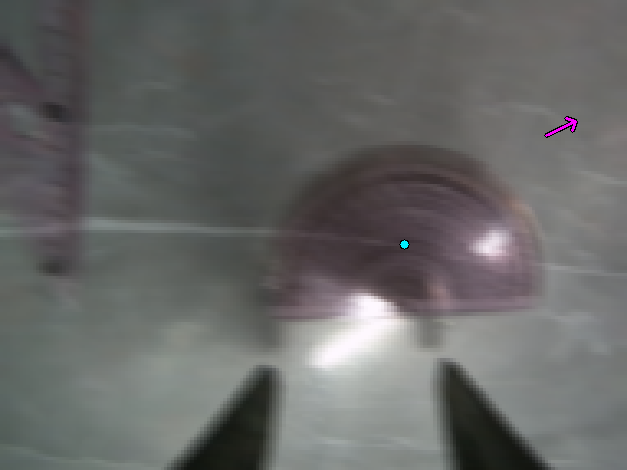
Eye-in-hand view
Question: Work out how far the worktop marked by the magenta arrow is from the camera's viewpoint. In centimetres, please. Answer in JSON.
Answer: {"result_cm": 7.9}

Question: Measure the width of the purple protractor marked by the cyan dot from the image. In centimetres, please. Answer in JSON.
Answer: {"result_cm": 5.7}

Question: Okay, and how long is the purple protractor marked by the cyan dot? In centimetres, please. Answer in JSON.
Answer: {"result_cm": 8.8}

